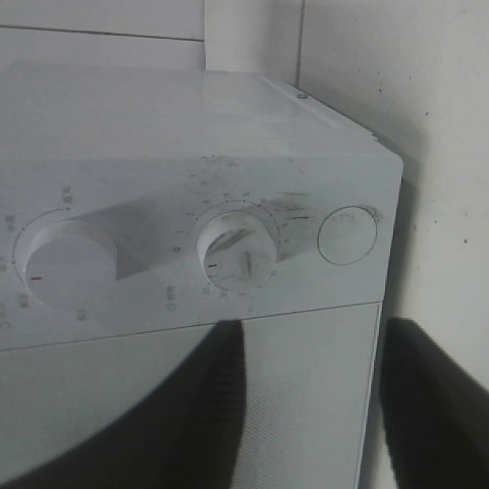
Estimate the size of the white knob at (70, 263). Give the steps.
Actual size: about 3.9 cm
Endpoints: (70, 221), (70, 309)
Apparent size = 309 - 221 = 88 px
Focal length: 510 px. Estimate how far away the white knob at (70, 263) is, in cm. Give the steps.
Distance from the camera = focal length * actual size / apparent size = 510 * 3.9 / 88 = 22.6 cm
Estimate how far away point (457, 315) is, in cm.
26.7
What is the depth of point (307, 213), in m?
0.27
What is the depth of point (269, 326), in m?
0.29
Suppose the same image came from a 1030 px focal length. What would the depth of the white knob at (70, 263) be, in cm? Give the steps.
Distance from the camera = focal length * actual size / apparent size = 1030 * 3.9 / 88 = 45.6 cm
